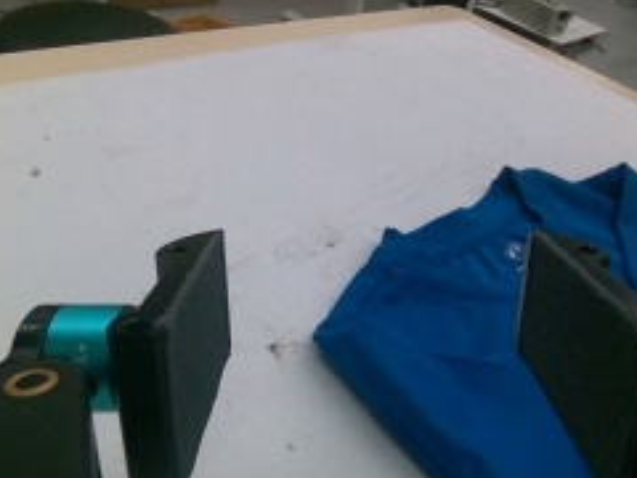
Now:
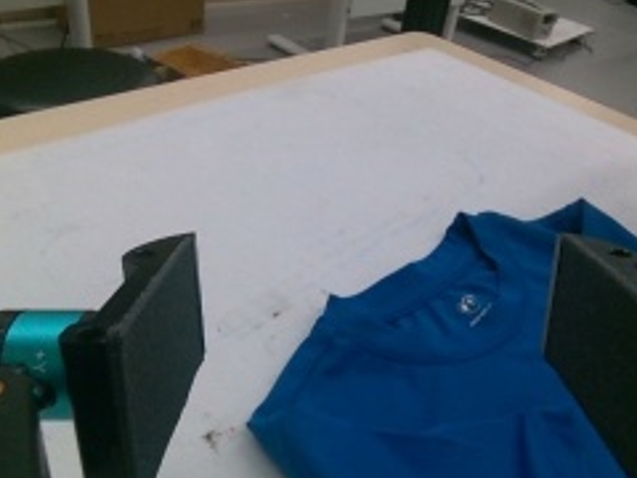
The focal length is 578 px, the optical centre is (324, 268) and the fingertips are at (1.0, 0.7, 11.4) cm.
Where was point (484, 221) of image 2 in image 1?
[529, 177]
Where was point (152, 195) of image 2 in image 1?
[203, 128]
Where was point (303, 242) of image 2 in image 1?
[354, 183]
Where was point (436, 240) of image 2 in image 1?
[482, 191]
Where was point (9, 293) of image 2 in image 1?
[70, 204]
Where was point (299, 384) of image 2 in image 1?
[358, 306]
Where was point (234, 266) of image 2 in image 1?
[288, 199]
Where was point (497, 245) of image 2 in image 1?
[541, 201]
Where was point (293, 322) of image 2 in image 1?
[348, 252]
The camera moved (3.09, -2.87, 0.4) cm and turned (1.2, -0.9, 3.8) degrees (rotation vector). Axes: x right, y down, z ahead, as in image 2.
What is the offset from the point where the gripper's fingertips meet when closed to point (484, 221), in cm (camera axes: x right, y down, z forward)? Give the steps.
Same point in image 1: (529, 177)
Lens distortion: small
Without the rotation = (529, 177) rotated by (-1.2, 0.9, -3.8) degrees = (532, 175)
Shift in x = 532 − 484 = 48 px
Pixels from centre = 532 − 324 = 208 px
Depth = (focal length × move right − pixels from centre × move ahead) / shift = (578 × 3.09 − 208 × 0.4) / 48 = (1786.02 − 83.2) / 48 = 1702.82 / 48 = 35.5 cm
Right of the camera = (x − centre x) × depth / focal length = (484 − 324) × 35.5 / 578 = 9.8 cm
Down from the camera = (y − centre y) × depth / focal length = (221 − 268) × 35.5 / 578 = -2.9 cm
Offset = (right, down, depth) − fingertips = (9.8, -2.9, 35.5) − (1.0, 0.7, 11.4) = (8.8, -3.6, 24.1) cm
Between the fingers? no
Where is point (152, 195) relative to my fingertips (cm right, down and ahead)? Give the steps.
Same point in image 1: (203, 128)
Lens distortion: small
Without the rotation = (203, 128) rotated by (-1.2, 0.9, -3.8) degrees = (204, 149)
Shift in x = 204 − 152 = 52 px
Pixels from centre = 204 − 324 = -120 px
Depth = (focal length × move right − pixels from centre × move ahead) / shift = (578 × 3.09 − (-120) × 0.4) / 52 = (1786.02 − (-48)) / 52 = 1834.02 / 52 = 35.3 cm
Right of the camera = (x − centre x) × depth / focal length = (152 − 324) × 35.3 / 578 = -10.5 cm
Down from the camera = (y − centre y) × depth / focal length = (195 − 268) × 35.3 / 578 = -4.5 cm
Offset = (right, down, depth) − fingertips = (-10.5, -4.5, 35.3) − (1.0, 0.7, 11.4) = (-11.5, -5.2, 23.9) cm
Between the fingers? no
